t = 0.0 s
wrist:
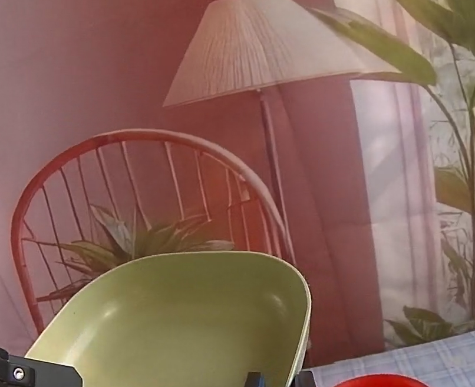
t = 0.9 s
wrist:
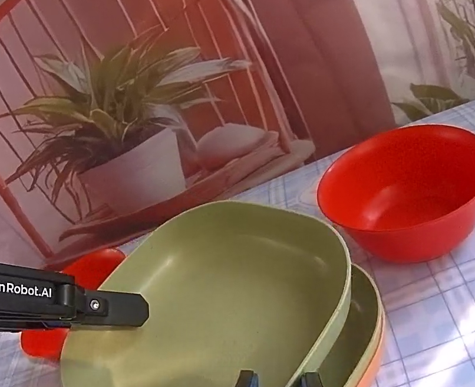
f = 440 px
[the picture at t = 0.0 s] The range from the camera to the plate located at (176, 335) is 8 in.
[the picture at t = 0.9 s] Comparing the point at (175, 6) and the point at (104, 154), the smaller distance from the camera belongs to the point at (175, 6).
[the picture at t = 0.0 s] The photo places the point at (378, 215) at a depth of 22 in.
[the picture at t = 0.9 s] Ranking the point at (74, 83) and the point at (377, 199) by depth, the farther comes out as the point at (74, 83).
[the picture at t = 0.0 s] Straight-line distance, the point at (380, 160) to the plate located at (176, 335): 16 in.
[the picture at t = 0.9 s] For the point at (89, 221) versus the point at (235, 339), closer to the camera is the point at (235, 339).
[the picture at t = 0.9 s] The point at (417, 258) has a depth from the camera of 10 in.
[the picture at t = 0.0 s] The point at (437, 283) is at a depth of 23 in.
